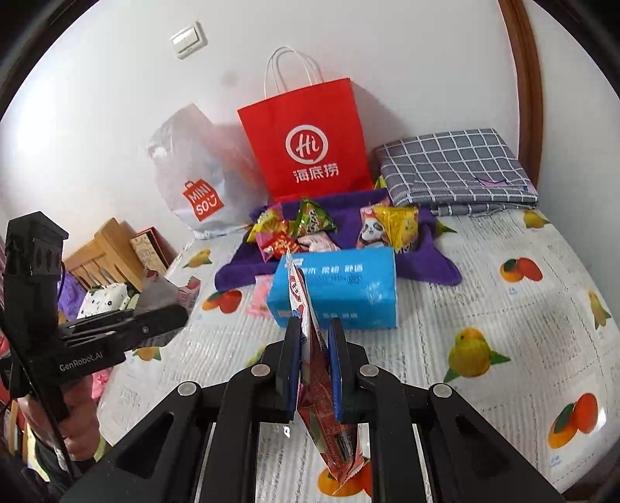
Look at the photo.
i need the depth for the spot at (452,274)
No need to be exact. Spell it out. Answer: eleven inches
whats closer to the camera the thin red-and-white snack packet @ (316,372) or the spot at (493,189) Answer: the thin red-and-white snack packet @ (316,372)
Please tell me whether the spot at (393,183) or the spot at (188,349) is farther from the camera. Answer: the spot at (393,183)
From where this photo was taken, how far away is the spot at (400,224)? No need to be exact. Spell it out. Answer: twelve inches
